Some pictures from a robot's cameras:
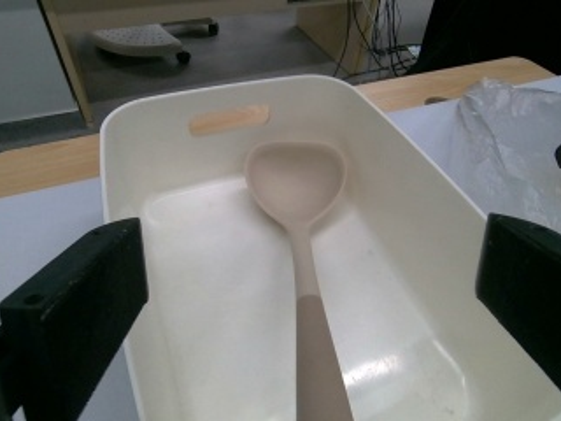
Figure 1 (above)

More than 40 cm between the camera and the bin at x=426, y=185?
no
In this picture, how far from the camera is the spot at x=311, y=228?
approx. 32.8 cm
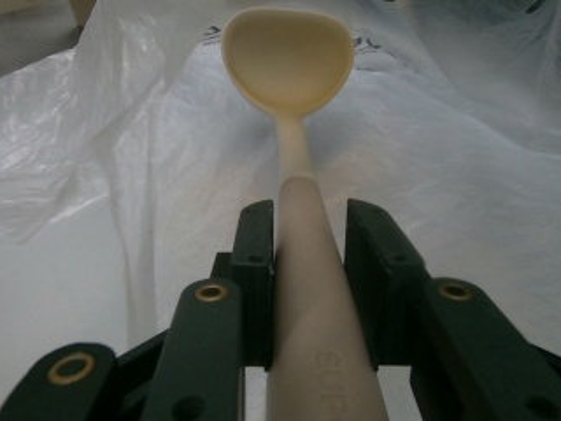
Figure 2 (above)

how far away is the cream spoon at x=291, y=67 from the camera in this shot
approx. 24.8 cm
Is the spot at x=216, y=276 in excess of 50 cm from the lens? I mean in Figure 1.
no
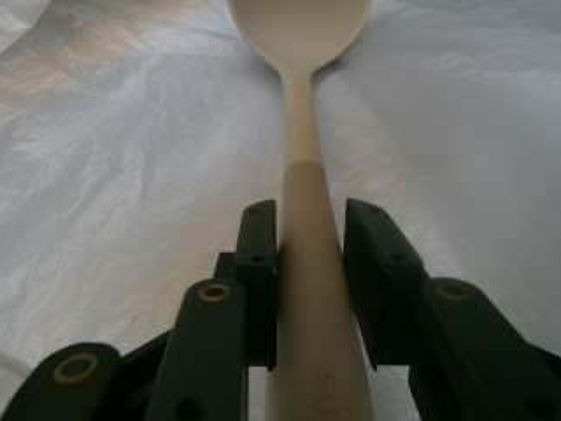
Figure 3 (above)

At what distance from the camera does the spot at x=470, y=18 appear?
approx. 25.9 cm
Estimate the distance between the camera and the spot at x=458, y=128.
approx. 18.6 cm
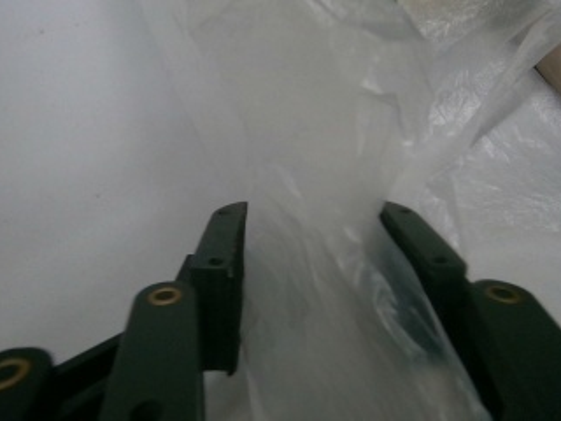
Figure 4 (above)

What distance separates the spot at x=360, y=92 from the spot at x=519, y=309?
approx. 10.8 cm
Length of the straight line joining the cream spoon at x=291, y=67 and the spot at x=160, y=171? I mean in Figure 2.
approx. 11.1 cm
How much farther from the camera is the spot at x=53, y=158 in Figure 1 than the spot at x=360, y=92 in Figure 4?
23.8 cm
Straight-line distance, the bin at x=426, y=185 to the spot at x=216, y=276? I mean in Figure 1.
approx. 16.5 cm
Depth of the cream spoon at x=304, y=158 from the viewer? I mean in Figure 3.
approx. 14.5 cm
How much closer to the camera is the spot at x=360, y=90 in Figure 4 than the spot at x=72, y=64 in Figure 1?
107.0 cm
